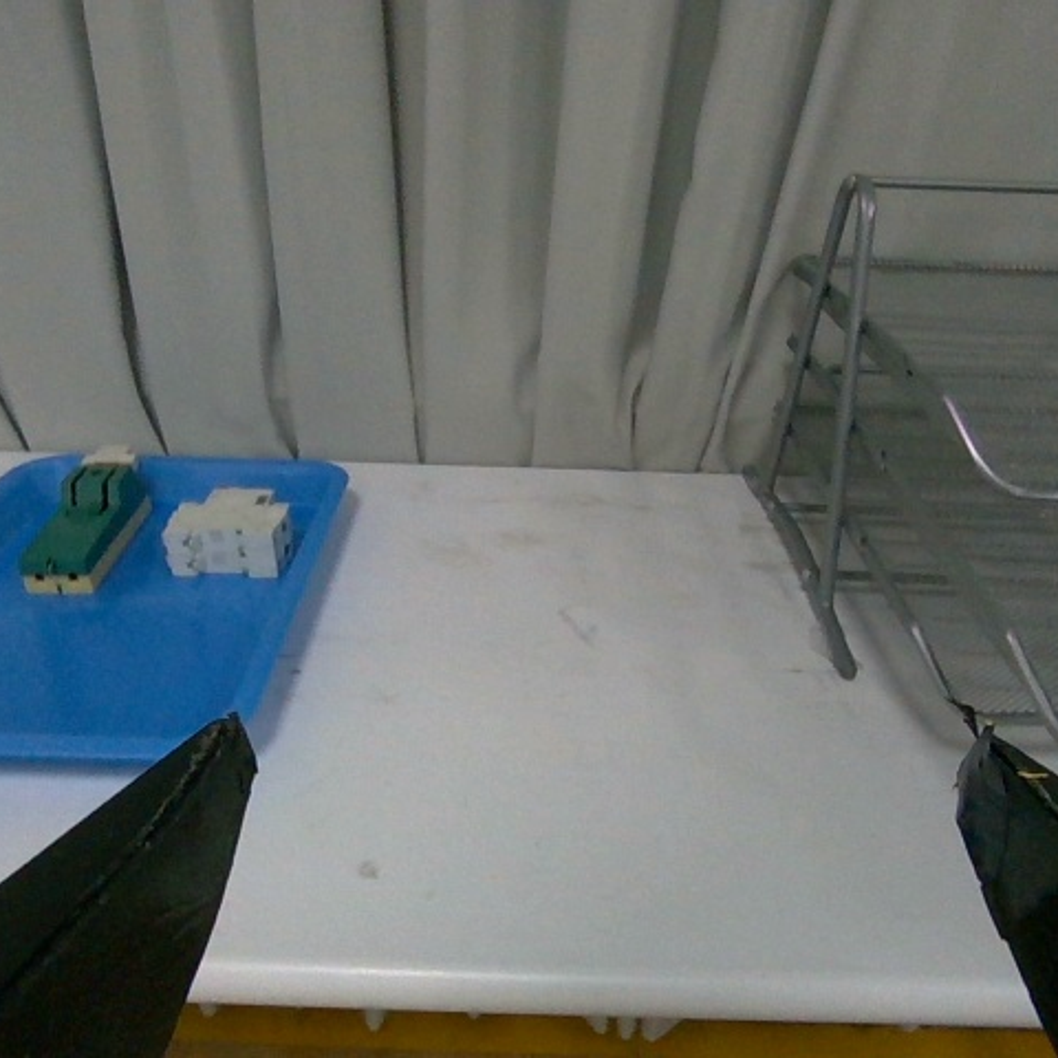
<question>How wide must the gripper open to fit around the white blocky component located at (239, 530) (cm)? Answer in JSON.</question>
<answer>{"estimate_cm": 8.5}</answer>
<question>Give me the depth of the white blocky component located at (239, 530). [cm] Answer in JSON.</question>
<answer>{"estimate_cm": 59.4}</answer>
